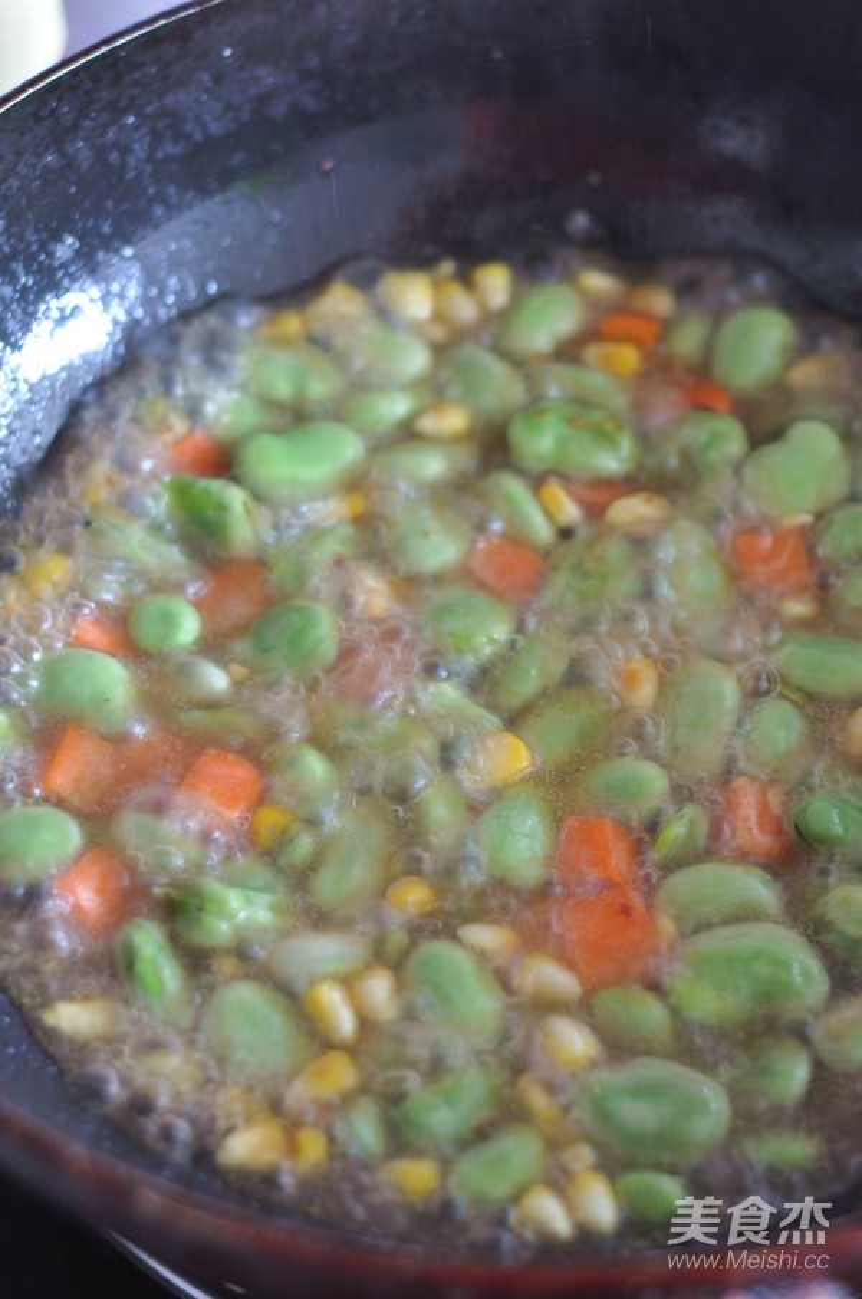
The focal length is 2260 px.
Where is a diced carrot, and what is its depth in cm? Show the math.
Pixel: (608, 937)
Opposite edges: (553, 916), (661, 957)
Size in the image = sqrt((661 - 553)**2 + (957 - 916)**2) = 116 px
Real size ~ 1.6 cm
Distance = focal length * real size / size in the image = 2260 * 1.6 / 116 = 31.2 cm
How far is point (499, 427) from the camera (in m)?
0.382
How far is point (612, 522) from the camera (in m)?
0.365
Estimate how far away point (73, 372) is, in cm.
37.8
